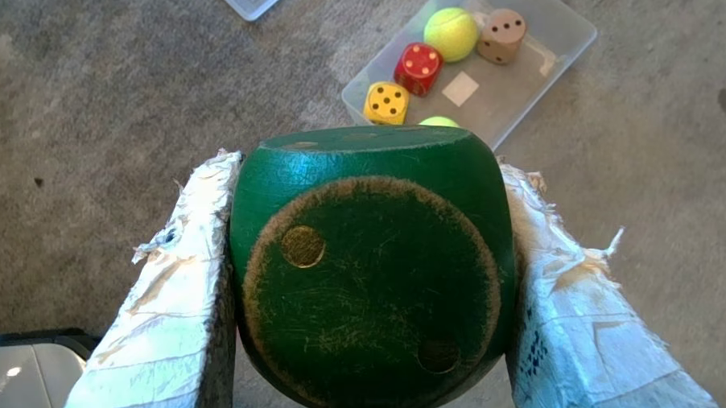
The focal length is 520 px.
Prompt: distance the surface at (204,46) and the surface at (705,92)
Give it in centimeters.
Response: About 66.5 cm

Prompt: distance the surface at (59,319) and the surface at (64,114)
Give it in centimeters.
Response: About 27.4 cm

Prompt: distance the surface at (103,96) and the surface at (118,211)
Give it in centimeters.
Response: About 16.4 cm

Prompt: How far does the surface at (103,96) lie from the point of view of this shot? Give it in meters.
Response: About 0.676 m

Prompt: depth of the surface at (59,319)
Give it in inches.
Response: About 24.4 in

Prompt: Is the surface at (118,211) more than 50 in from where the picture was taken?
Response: No

